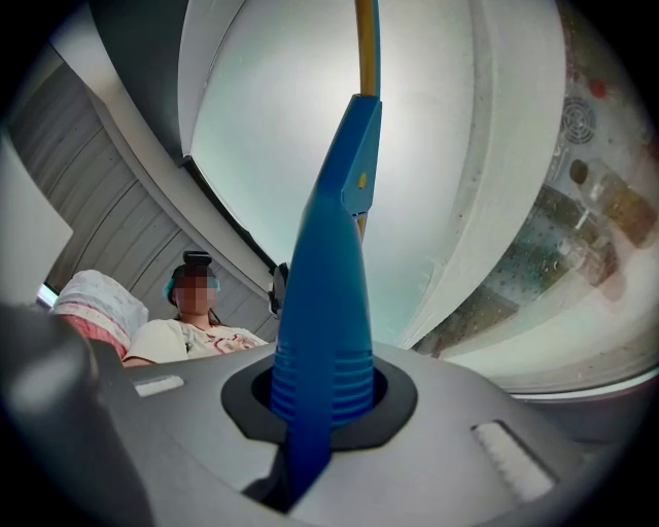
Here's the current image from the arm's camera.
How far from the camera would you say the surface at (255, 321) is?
About 2.65 m from the camera.
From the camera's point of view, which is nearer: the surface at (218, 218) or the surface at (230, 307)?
the surface at (218, 218)
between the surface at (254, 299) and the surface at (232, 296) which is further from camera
The surface at (254, 299), it's more distant.
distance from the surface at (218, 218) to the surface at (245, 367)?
1.78 m
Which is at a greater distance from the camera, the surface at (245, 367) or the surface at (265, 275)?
The surface at (265, 275) is the farther one.
